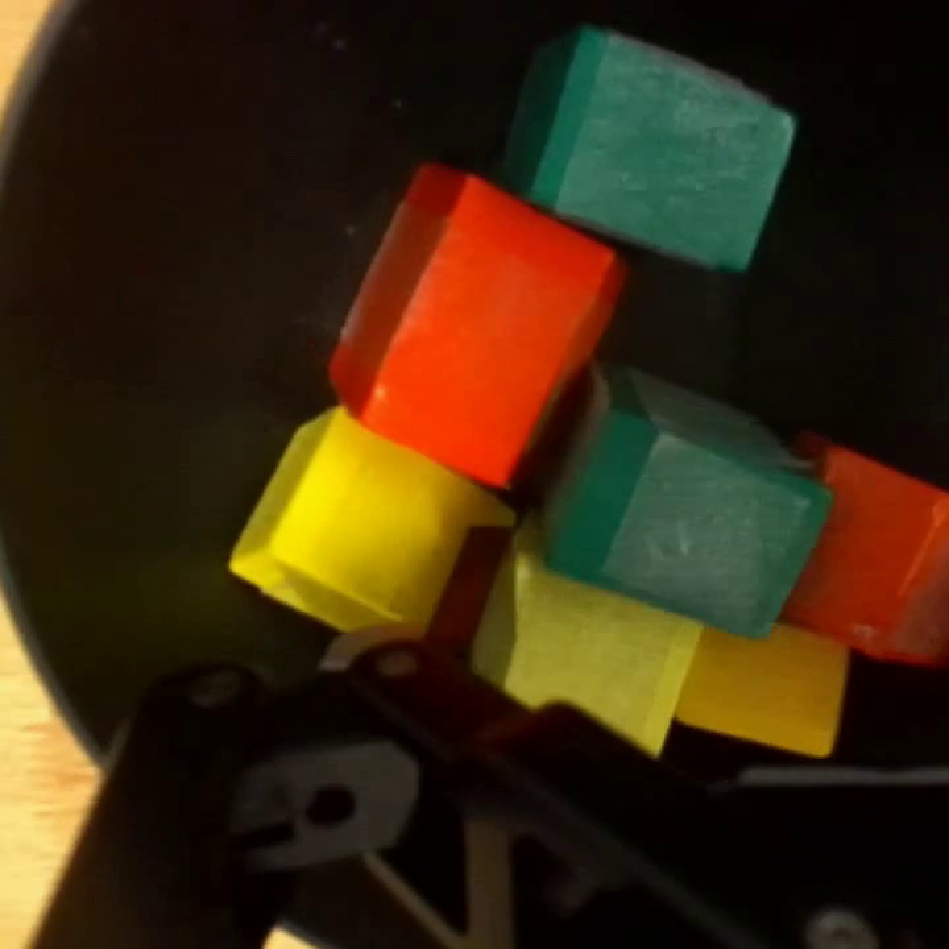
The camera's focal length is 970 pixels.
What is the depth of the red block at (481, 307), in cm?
14.3
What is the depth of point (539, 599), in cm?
14.5
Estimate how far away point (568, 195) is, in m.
0.138
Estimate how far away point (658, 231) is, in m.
0.141
